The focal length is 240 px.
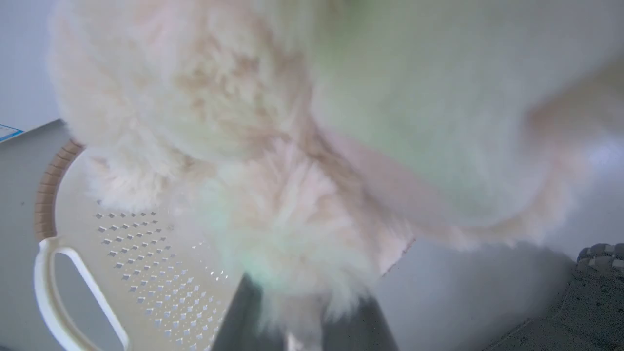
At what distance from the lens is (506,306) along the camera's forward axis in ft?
1.112

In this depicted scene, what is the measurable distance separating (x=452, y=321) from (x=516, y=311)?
10.5 centimetres

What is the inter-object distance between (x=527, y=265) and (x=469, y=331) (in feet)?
0.456

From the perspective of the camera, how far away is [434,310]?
335mm

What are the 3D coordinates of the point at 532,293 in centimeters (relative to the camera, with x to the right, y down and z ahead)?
(34.0, 18.8, 34.5)

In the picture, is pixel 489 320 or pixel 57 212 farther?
pixel 489 320

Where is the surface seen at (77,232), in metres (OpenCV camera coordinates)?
(-0.188, 0.051, 0.187)

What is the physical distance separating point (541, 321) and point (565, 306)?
5.0cm

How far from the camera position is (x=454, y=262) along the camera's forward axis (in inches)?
13.80

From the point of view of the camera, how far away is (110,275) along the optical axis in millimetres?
193

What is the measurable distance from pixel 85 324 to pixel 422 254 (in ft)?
1.560

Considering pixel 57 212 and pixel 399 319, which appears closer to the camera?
pixel 57 212

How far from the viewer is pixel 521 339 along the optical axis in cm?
31.2

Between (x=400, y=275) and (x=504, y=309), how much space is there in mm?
166

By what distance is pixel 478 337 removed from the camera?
1.081 ft

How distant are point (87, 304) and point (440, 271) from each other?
49.3 cm

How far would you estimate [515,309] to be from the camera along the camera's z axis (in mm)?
339

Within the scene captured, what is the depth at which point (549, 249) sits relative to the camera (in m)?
0.361

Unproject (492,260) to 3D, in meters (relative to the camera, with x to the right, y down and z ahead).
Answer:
(0.280, 0.138, 0.354)

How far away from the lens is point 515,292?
34.5 cm
